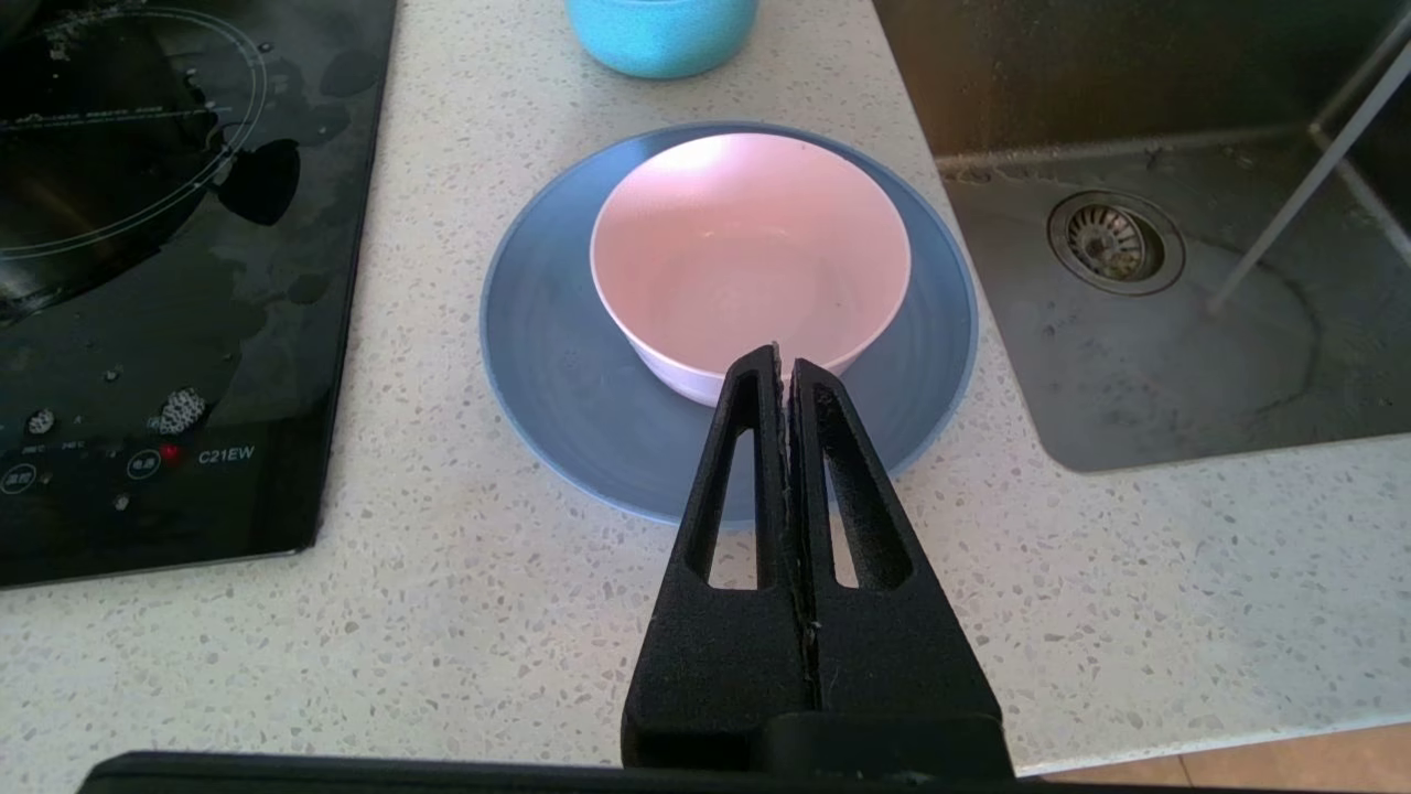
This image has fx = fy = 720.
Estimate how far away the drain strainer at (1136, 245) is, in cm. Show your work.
Real size ~ 11.1 cm
Edges: (1049, 233), (1184, 253)
Size in the image = sqrt((1184 - 1049)**2 + (253 - 233)**2) = 136 px
Distance = focal length * real size / size in the image = 720 * 11.1 / 136 = 58.8 cm
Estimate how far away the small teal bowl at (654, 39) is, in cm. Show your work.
Real size ~ 8.4 cm
Edges: (580, 39), (745, 39)
Size in the image = 745 - 580 = 165 px
Distance = focal length * real size / size in the image = 720 * 8.4 / 165 = 36.7 cm
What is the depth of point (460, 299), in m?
0.299
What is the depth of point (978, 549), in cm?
26.8
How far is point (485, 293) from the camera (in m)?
0.266
